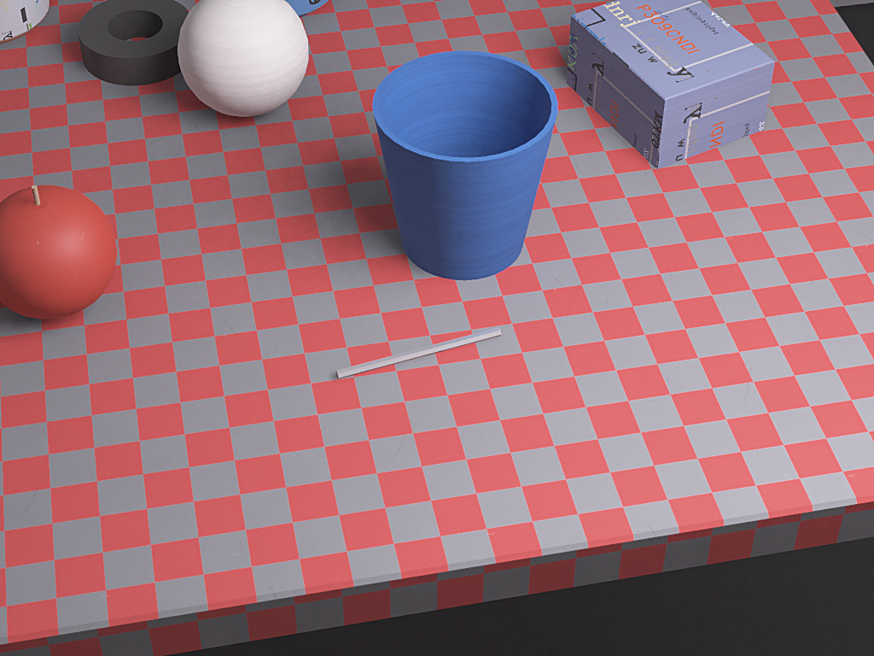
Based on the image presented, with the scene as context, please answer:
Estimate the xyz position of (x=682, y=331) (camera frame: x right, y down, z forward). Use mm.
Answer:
(119, 2, 818)

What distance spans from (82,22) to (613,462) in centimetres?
43.1

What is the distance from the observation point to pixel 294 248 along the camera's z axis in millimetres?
861

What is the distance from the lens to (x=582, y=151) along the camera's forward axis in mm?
920

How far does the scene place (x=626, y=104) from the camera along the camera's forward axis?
91.3 cm

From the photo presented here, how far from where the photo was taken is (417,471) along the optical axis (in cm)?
75.2

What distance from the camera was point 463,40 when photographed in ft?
3.269

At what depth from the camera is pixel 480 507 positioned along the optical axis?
0.737m

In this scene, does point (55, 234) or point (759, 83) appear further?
point (759, 83)

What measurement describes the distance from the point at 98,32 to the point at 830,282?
0.437 meters

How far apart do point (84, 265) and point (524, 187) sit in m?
0.212

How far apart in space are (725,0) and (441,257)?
31.0cm

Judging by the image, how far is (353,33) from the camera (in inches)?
39.42

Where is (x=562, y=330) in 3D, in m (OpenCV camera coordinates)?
(0.061, 0.001, 0.818)

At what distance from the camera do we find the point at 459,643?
1.536m

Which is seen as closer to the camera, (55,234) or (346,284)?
(55,234)

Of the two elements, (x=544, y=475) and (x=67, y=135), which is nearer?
(x=544, y=475)
